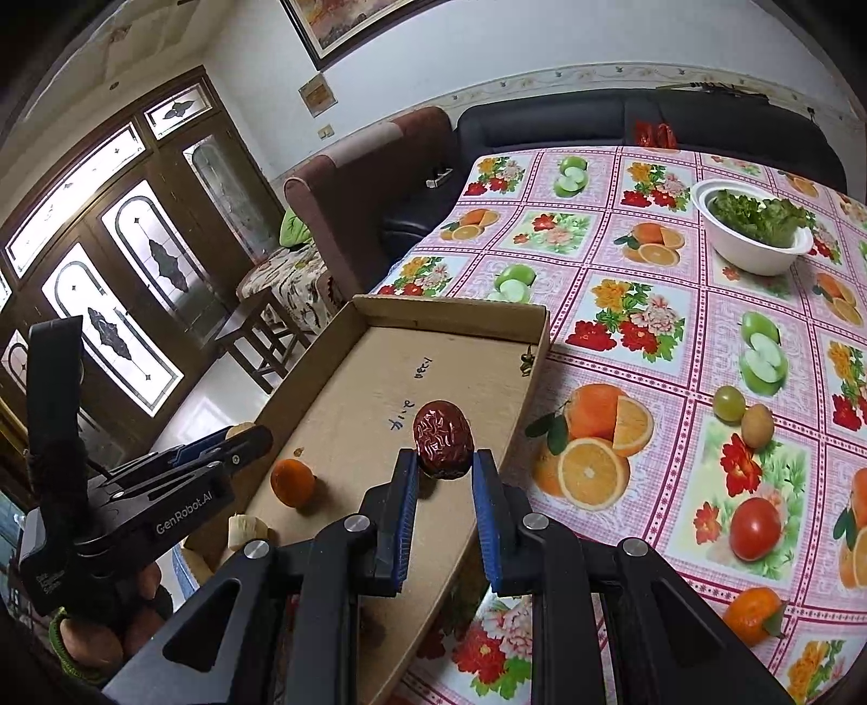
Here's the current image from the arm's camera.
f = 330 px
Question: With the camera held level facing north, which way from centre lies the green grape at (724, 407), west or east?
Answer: east

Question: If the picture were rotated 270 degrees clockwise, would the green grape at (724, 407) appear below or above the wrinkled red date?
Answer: above

